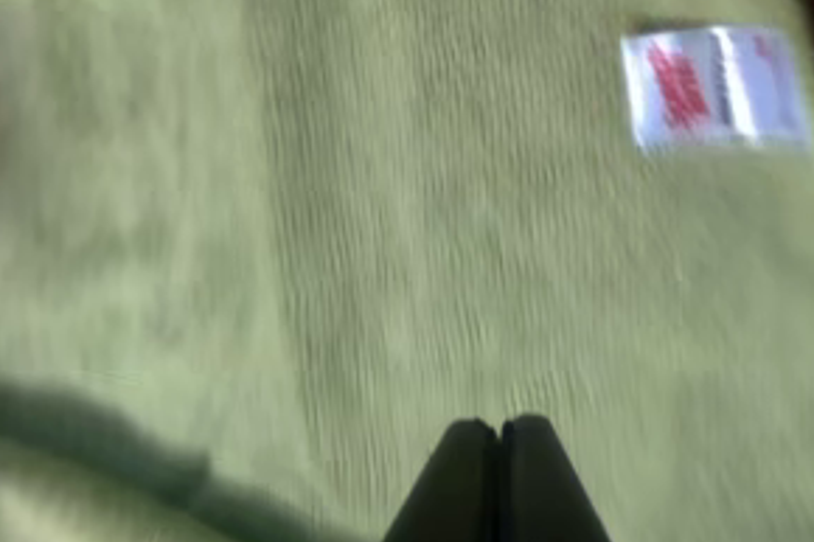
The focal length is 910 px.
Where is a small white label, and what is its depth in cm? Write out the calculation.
Pixel: (719, 85)
Edges: (628, 87), (802, 84)
Size in the image = √((802 - 628)² + (87 - 84)²) = 174 px
Real size ≈ 3.4 cm
Depth = focal length · real size / size in the image = 910 · 3.4 / 174 = 17.8 cm
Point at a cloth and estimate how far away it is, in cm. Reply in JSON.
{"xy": [310, 217], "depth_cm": 22.1}
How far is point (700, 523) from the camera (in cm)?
19.0
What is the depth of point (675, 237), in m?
0.187
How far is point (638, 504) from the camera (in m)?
0.195
